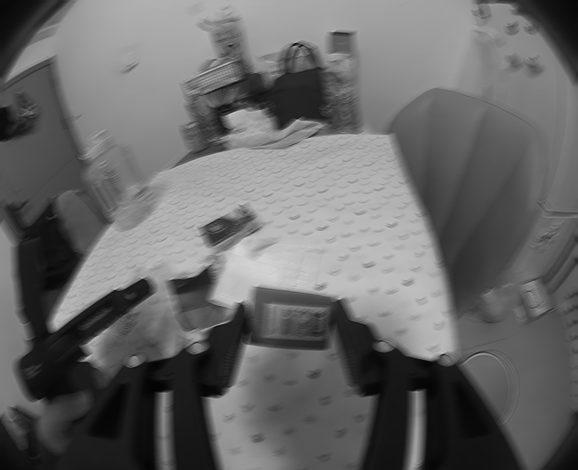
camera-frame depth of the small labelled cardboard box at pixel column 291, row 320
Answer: ~110 mm.
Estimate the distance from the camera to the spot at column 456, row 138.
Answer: ~394 mm.
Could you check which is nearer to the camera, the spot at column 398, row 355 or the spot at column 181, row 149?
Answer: The spot at column 398, row 355.
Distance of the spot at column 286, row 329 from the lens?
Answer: ~109 mm.
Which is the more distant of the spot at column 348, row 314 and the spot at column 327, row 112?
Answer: The spot at column 327, row 112.
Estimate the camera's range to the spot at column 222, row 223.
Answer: ~292 mm.
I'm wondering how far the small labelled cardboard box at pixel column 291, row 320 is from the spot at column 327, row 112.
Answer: ~636 mm.
